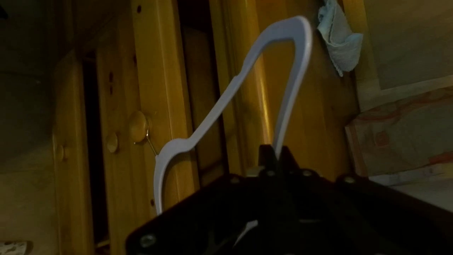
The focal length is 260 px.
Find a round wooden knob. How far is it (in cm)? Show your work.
Location: (112, 138)
Edges: (112, 132), (112, 153)
Apparent size = 153 - 132 = 21 px
Actual size ≈ 4.5 cm
Depth = focal length * actual size / apparent size = 260 * 4.5 / 21 = 55.7 cm
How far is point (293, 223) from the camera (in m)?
0.086
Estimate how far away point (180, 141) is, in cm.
30.7
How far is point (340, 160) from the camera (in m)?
0.437
